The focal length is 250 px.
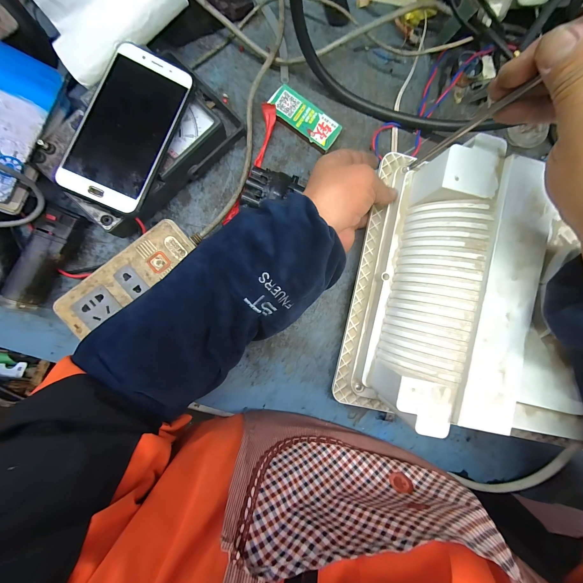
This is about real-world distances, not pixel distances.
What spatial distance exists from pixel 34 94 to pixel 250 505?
0.40m

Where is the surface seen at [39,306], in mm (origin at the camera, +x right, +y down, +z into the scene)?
(-271, 16, 274)

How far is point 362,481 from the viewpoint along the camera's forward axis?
0.20 m

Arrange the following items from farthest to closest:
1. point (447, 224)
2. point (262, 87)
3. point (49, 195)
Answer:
point (262, 87), point (49, 195), point (447, 224)

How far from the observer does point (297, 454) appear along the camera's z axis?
20.5cm

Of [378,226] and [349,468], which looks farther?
[378,226]

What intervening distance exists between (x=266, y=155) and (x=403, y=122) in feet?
0.59

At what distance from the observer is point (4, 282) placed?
0.25 m

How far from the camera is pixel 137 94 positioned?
0.795ft

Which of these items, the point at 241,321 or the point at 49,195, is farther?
the point at 49,195

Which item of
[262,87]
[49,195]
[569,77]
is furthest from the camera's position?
[262,87]

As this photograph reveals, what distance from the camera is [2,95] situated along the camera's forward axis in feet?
0.76

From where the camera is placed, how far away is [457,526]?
0.14m

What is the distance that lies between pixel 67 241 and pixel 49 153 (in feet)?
0.28

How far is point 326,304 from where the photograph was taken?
0.31m

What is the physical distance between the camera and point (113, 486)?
0.502 feet

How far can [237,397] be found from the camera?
30.1cm

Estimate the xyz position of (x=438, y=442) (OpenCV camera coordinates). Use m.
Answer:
(0.186, 0.190, 0.320)

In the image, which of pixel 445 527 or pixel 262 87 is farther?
pixel 262 87

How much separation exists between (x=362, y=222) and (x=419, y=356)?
16.4 cm

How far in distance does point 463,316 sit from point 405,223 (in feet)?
0.36

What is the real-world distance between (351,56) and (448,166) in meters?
0.23

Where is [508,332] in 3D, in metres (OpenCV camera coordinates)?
(0.183, 0.035, 0.215)
